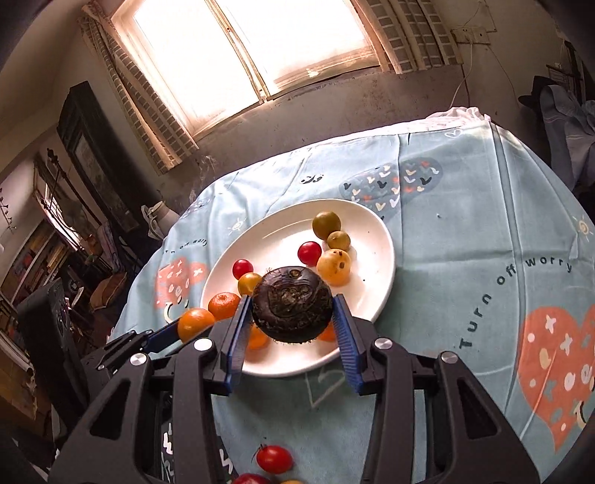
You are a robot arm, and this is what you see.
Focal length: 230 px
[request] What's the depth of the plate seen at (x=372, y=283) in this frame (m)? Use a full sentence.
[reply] The camera is separated from the plate seen at (x=372, y=283) by 0.230 meters.
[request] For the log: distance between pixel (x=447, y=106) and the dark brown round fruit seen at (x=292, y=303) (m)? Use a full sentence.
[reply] The estimated distance from the dark brown round fruit seen at (x=292, y=303) to pixel (x=447, y=106) is 1.109 meters.
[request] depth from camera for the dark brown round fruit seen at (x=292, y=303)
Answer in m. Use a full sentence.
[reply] Measured from the camera, the dark brown round fruit seen at (x=292, y=303) is 0.110 meters away.
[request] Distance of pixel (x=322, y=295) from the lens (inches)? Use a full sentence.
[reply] Pixel (x=322, y=295) lies at roughly 4.5 inches from the camera.
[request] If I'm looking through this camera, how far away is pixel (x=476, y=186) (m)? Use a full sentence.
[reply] Looking through the camera, pixel (x=476, y=186) is about 0.231 meters away.
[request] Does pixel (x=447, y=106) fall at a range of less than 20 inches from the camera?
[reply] nope
